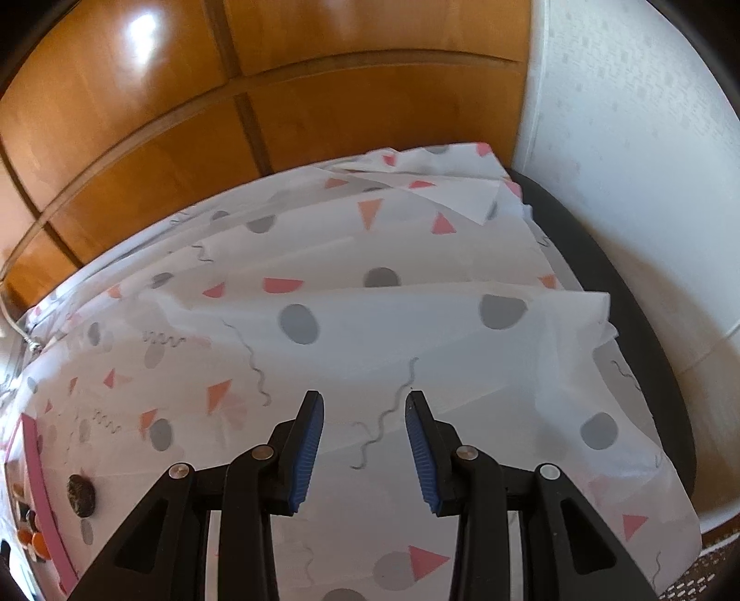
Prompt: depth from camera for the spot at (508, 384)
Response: 17.5 cm

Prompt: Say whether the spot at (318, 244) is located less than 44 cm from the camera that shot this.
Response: yes

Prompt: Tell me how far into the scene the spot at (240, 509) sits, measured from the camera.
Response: 5.3 cm

